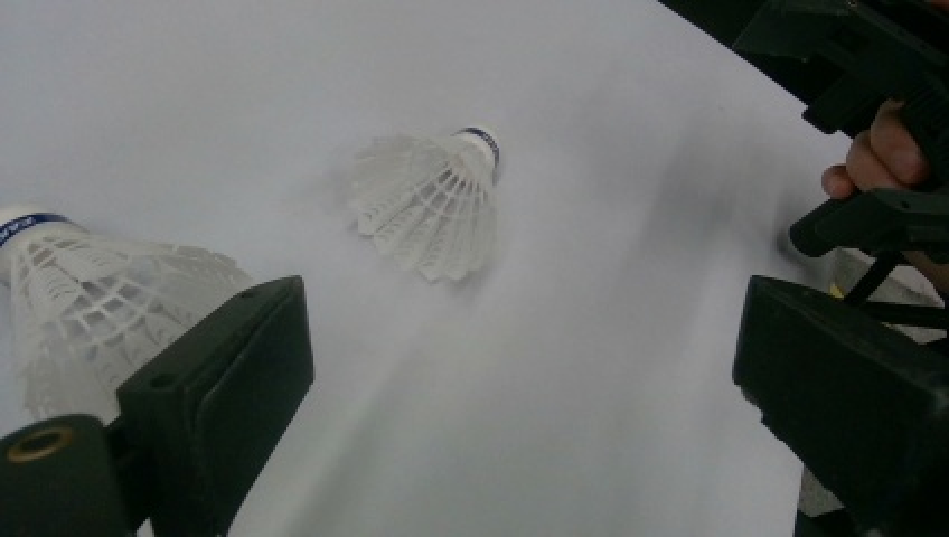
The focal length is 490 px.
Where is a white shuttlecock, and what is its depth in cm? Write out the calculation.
Location: (433, 202)
Edges: (348, 204), (495, 204)
Size in the image = 495 - 348 = 147 px
Real size ≈ 7.0 cm
Depth = focal length * real size / size in the image = 490 * 7.0 / 147 = 23.3 cm
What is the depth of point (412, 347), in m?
0.19
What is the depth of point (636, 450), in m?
0.20
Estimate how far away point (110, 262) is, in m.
0.12
